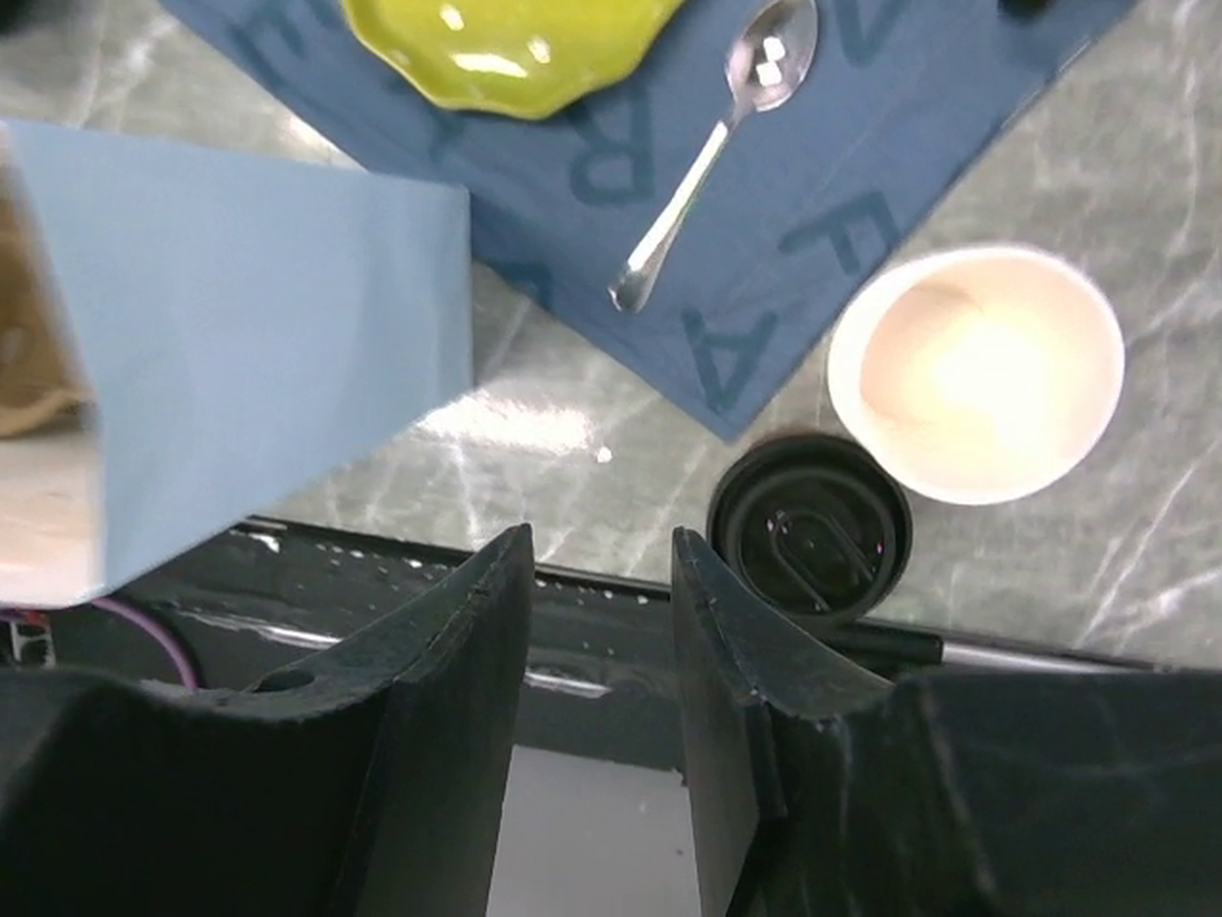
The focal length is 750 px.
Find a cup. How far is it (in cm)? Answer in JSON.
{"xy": [978, 358], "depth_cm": 30.5}
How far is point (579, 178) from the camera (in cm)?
39.2
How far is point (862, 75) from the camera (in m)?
0.362
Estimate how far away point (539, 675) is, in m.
0.467
